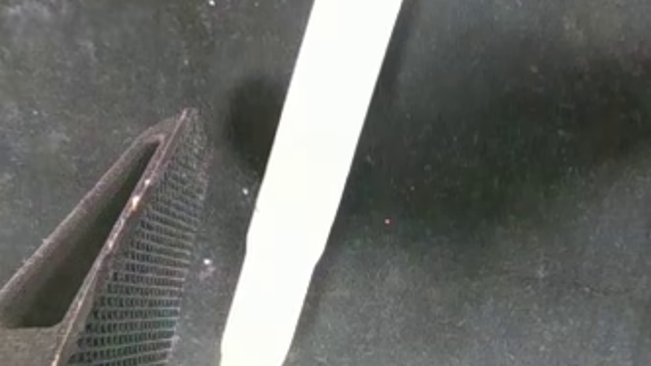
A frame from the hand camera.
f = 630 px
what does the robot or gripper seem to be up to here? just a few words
maybe reaching for an object
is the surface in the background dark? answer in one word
yes
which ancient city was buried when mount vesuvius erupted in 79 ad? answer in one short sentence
pompeii was buried by the eruption.
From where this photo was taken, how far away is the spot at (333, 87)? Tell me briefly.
Estimated at 5.0 inches.
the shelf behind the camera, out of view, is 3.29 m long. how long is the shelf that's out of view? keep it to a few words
3.29 m
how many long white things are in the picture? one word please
one
